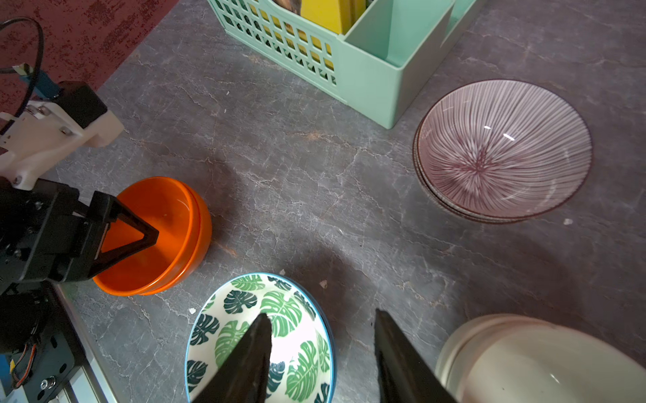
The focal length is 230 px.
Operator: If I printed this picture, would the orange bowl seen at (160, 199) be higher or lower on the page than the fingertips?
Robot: Higher.
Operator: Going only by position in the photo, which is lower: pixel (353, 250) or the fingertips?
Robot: The fingertips.
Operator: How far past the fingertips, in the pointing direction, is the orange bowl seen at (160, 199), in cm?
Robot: 16.4 centimetres.
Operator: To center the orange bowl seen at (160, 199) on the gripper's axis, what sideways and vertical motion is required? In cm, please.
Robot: Left: 18.1 centimetres; down: 2.8 centimetres.
